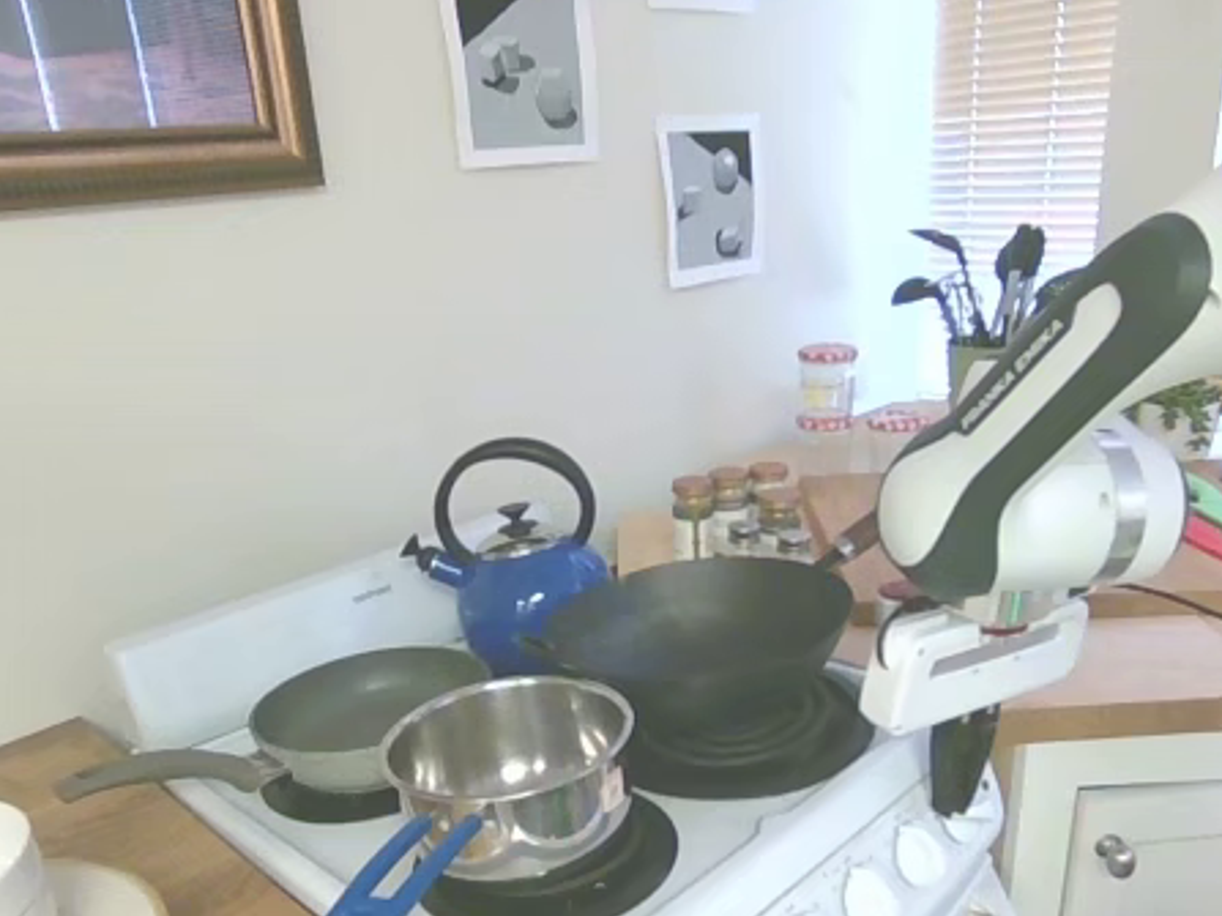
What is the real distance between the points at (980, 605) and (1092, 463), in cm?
14.7
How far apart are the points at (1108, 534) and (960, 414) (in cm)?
11.4
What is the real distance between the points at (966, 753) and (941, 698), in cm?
7.6
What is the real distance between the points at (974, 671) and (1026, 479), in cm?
23.8
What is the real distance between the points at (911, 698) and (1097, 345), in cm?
30.2
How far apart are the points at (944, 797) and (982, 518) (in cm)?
32.2
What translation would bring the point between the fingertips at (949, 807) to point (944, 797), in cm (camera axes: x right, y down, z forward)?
-0.7, -1.0, -1.0
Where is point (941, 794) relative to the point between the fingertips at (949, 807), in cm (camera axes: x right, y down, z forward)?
-0.9, -1.2, -0.9
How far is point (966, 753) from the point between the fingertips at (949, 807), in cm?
5.8
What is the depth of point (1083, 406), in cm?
50.8
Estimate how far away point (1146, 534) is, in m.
0.61
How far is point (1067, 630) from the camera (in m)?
0.80
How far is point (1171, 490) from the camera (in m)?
0.61
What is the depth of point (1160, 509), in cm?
61.0
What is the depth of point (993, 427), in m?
0.56
